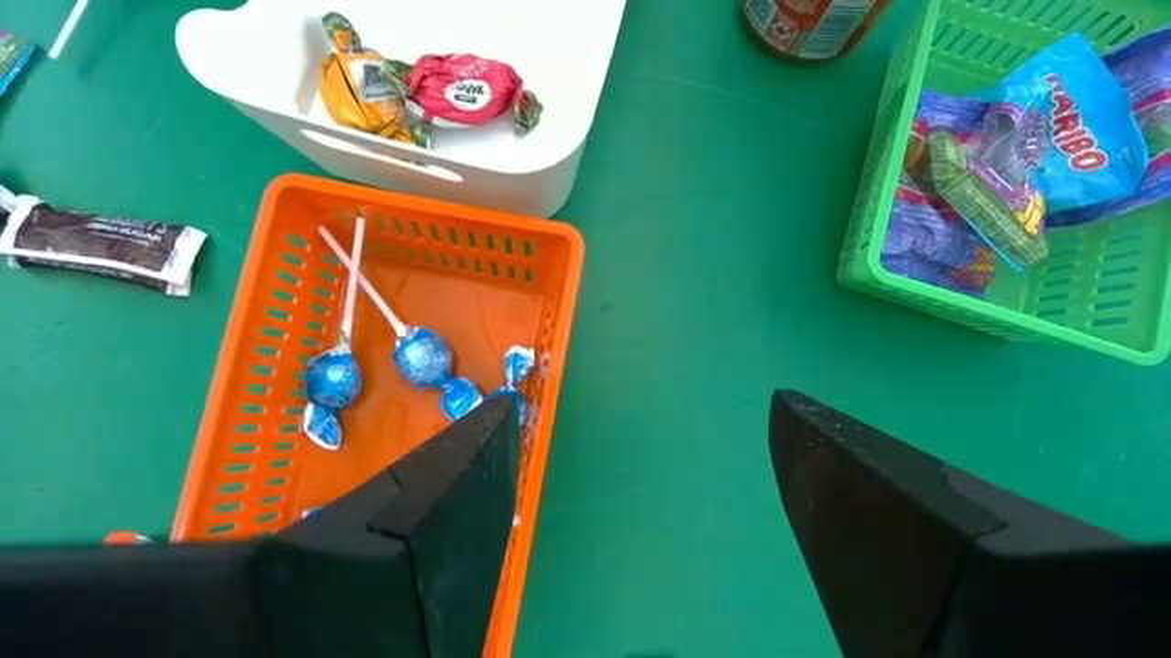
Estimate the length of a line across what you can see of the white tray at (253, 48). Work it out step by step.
Real span: about 11.8 cm
Edge pixels: (236, 107), (595, 107)
Apparent span = 595 - 236 = 359 px
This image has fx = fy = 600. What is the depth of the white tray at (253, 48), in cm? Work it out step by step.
Distance = focal length * real span / apparent span = 600 * 11.8 / 359 = 19.7 cm
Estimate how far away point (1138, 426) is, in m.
0.27
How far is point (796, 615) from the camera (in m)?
0.25
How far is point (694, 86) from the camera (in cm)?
28.3
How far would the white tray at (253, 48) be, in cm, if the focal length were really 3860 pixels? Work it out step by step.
Distance = focal length * real span / apparent span = 3860 * 11.8 / 359 = 126.9 cm
